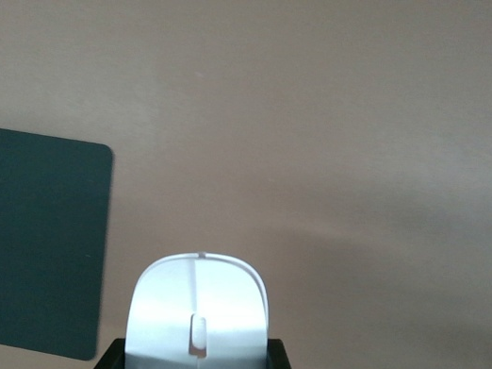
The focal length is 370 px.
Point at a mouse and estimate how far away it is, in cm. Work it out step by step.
Location: (199, 311)
Opposite edges: (125, 352), (265, 353)
Apparent size = √((265 - 125)² + (353 - 352)²) = 140 px
Actual size ≈ 5.4 cm
Distance from the camera = focal length × actual size / apparent size = 370 × 5.4 / 140 = 14.3 cm
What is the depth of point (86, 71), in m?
0.300
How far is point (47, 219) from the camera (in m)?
0.326
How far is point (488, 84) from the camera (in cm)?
27.8
